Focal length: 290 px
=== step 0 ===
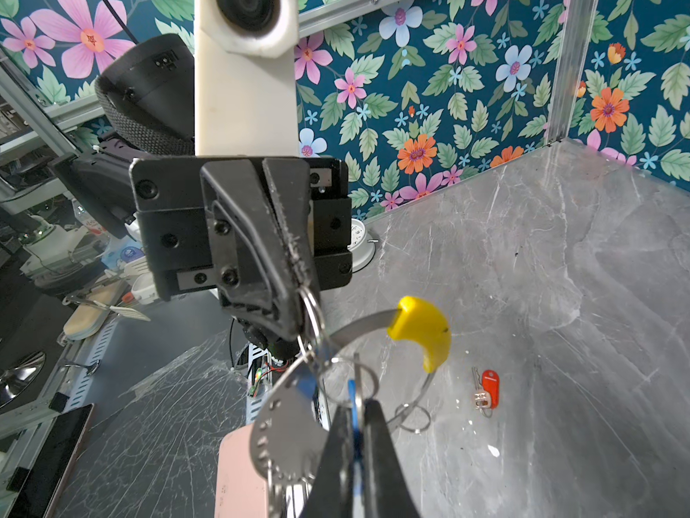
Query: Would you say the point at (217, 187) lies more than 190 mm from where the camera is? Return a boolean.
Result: False
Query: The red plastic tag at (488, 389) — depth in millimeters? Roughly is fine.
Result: Approximately 386 mm
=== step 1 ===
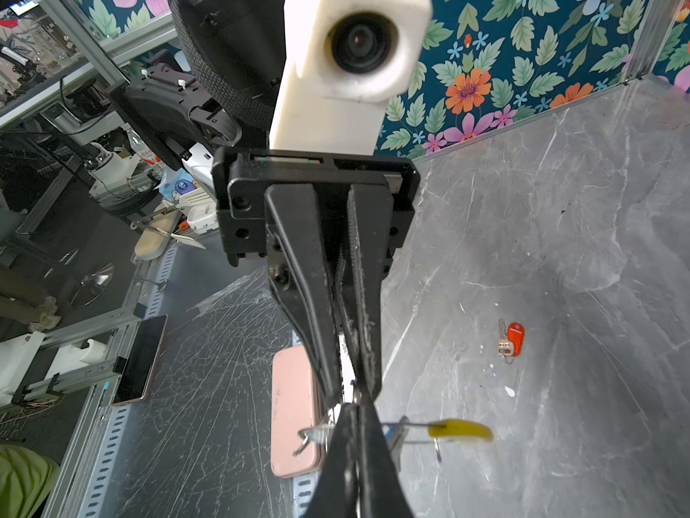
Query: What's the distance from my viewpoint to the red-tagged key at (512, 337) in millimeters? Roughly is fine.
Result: Approximately 416 mm
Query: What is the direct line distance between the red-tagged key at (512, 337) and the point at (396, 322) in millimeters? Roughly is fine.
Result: Approximately 173 mm
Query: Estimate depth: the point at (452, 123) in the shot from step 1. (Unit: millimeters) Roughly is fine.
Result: Approximately 699 mm
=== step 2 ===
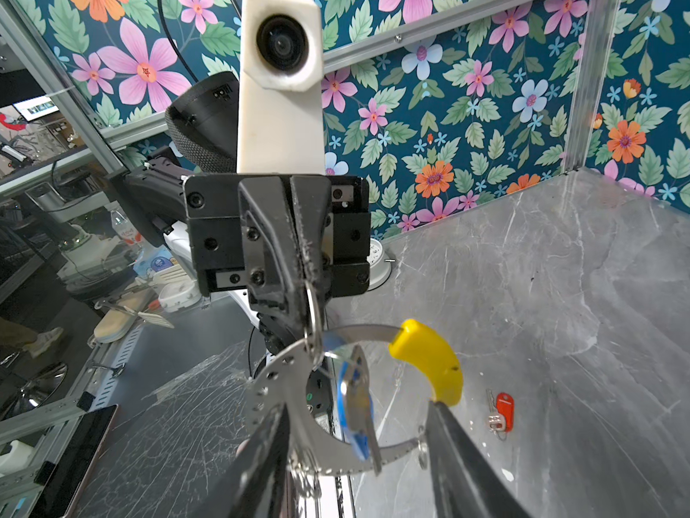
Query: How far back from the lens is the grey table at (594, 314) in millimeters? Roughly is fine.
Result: Approximately 441 mm
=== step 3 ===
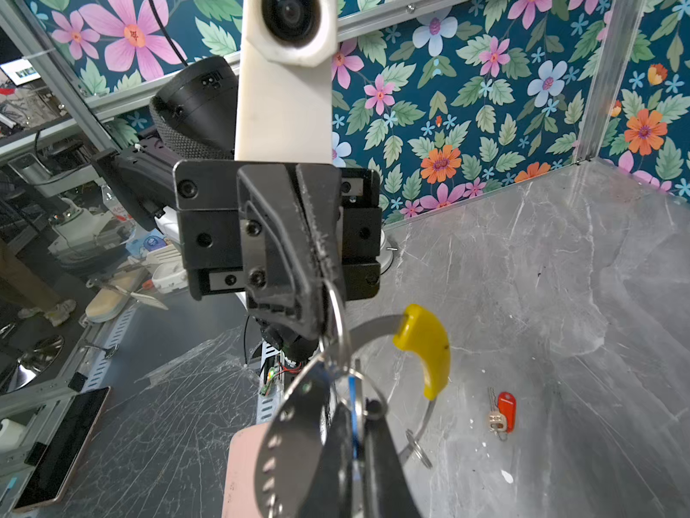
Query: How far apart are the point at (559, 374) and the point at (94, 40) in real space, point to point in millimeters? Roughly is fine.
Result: Approximately 849 mm
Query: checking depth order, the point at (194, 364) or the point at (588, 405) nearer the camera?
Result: The point at (588, 405)
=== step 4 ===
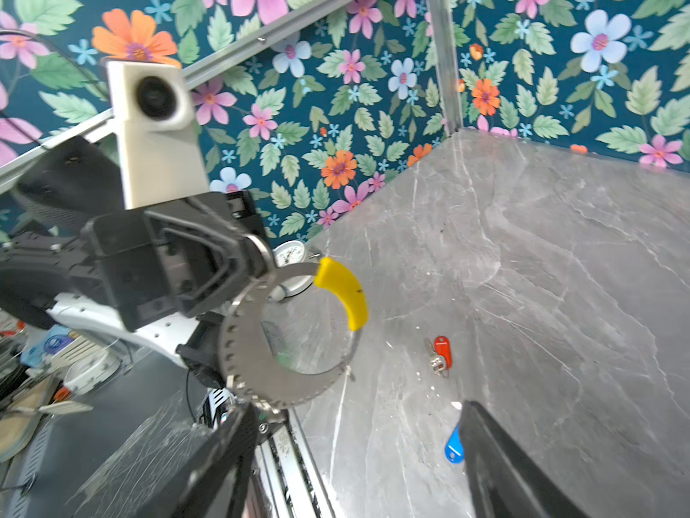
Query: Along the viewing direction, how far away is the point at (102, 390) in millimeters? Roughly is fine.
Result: Approximately 643 mm
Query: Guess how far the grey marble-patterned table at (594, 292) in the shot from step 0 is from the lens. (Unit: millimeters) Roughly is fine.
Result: Approximately 429 mm
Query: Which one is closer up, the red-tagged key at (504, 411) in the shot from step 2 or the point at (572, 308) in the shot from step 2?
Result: The red-tagged key at (504, 411) in the shot from step 2
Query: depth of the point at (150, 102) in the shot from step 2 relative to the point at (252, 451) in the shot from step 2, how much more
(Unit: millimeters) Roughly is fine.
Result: Approximately 478 mm
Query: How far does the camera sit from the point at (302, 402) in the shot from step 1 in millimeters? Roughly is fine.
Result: Approximately 435 mm
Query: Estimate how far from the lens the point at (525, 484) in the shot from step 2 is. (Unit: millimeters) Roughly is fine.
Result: Approximately 333 mm
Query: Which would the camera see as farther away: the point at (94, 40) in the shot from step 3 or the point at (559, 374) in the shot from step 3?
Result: The point at (94, 40) in the shot from step 3
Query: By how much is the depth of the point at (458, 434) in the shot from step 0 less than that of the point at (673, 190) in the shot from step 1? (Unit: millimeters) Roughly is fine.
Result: 81 mm
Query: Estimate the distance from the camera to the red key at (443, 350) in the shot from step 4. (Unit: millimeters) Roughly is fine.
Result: Approximately 418 mm
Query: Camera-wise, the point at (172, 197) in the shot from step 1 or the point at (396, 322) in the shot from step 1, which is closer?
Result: The point at (396, 322) in the shot from step 1
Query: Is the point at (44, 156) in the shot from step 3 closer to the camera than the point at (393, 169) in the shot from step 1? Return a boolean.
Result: False
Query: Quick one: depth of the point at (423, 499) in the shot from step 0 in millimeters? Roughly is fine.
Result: Approximately 337 mm
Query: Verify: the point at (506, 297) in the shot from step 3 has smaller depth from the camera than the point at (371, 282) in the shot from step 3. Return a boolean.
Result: False
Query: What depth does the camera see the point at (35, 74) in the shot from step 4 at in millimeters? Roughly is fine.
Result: Approximately 463 mm
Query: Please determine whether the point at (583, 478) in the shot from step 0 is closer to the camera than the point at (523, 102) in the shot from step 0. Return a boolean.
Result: True
